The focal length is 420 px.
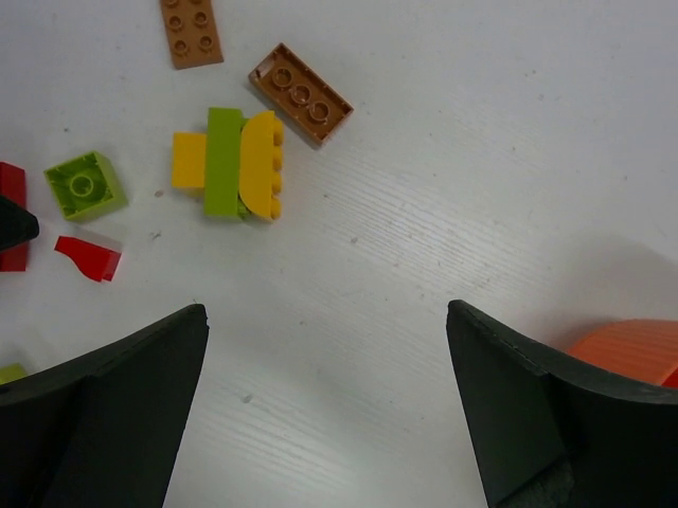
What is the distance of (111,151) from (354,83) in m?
0.165

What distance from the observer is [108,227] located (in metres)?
0.264

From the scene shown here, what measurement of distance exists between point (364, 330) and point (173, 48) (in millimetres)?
217

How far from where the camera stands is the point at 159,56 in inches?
10.64

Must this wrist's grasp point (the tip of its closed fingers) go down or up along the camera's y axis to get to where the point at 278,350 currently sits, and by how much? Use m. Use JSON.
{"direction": "down", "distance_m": 0.042}

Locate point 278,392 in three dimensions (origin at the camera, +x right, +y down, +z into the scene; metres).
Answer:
(-0.041, 0.088, 0.271)

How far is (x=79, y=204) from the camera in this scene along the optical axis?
0.251m

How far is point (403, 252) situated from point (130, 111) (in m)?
0.200

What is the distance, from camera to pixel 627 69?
303mm

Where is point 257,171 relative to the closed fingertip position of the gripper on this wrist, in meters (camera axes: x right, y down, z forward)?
(-0.043, -0.069, 0.094)

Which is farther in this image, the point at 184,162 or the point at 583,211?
the point at 583,211

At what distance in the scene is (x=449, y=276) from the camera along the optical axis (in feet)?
0.933

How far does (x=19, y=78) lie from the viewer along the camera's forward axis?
0.262m

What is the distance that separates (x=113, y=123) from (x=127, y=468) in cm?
24.0

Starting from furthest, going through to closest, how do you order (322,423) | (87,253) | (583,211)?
(583,211) > (322,423) > (87,253)

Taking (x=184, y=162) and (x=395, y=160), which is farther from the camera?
(x=395, y=160)

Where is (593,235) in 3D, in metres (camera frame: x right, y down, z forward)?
(0.180, -0.015, 0.296)

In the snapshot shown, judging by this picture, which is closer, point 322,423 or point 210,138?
point 210,138

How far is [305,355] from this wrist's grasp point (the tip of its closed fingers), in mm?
133

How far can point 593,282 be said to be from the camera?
0.966ft

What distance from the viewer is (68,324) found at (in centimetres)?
26.0

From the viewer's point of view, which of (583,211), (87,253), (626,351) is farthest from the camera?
(583,211)

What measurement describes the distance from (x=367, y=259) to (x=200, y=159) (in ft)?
0.395

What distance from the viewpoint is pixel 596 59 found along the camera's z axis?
301 millimetres

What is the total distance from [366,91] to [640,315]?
0.252m

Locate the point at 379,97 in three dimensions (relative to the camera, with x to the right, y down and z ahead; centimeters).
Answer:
(2.6, -10.8, 28.4)

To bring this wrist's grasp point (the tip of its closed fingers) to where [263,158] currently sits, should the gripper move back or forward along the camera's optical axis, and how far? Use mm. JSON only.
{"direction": "forward", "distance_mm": 95}
